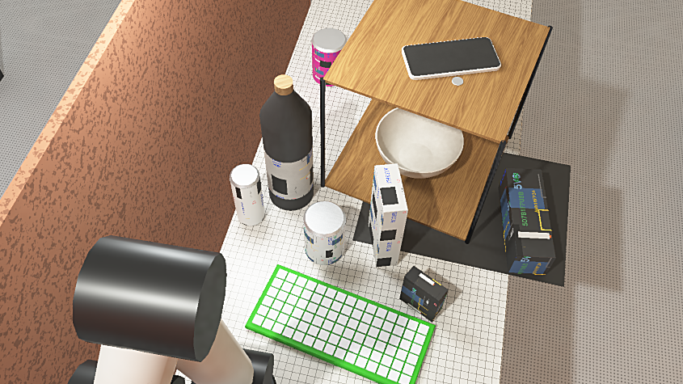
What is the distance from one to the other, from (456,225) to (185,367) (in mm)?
695

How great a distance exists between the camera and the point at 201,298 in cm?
53.3

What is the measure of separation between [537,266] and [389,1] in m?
0.538

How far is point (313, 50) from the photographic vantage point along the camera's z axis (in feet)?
4.558

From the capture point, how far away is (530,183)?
4.061 ft

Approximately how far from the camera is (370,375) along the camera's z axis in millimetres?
1080

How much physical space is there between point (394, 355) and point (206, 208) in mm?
763

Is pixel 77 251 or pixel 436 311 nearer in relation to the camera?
pixel 77 251

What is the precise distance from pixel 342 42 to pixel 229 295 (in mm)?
574

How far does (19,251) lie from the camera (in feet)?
2.906

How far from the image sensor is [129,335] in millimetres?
535

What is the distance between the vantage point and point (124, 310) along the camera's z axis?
52.7cm

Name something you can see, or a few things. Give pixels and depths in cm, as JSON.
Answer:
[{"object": "bowl", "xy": [417, 144], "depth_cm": 135.7}, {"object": "box", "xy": [387, 214], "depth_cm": 105.7}, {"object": "keyboard", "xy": [342, 328], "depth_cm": 112.1}, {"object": "can", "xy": [326, 51], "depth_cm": 136.5}]

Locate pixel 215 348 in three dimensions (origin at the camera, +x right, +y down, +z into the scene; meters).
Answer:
(-0.131, 0.163, 0.685)

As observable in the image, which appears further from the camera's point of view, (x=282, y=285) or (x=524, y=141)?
(x=524, y=141)

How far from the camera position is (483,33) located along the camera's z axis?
1.123m

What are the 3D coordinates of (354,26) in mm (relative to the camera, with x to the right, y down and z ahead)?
(31, -393, 1565)

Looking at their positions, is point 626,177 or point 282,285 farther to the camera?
point 626,177
